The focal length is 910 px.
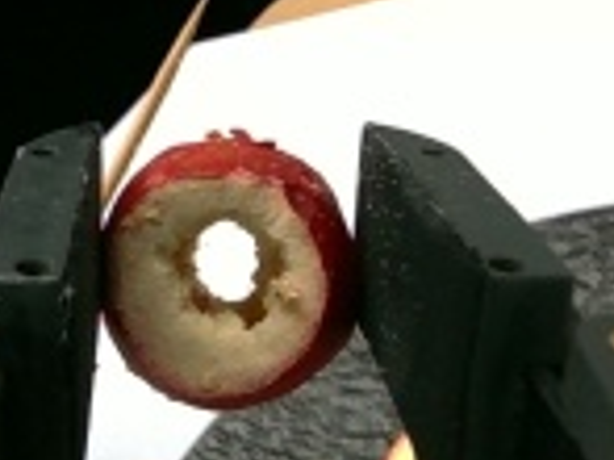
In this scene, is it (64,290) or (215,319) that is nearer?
(64,290)

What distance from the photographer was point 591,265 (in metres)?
0.239

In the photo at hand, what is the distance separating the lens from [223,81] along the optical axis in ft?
1.833

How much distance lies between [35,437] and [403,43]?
399 millimetres

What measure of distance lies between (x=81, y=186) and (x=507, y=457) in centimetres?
4.6

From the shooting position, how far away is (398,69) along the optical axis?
0.432 meters

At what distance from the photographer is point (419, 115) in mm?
389

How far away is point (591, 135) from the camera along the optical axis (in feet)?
1.028

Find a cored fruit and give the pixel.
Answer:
(227, 265)

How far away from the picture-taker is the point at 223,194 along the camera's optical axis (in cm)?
10.1

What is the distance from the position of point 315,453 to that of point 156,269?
152mm

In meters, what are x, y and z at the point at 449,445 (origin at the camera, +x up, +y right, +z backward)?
(-0.018, 0.012, -0.083)

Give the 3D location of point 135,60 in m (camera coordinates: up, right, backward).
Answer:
(0.300, -0.306, -1.567)

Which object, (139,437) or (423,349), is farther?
(139,437)

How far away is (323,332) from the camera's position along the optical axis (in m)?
0.103

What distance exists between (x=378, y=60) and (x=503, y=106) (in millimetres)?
112

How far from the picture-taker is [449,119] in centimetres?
37.2

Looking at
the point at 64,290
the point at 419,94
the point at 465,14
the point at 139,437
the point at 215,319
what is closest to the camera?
the point at 64,290
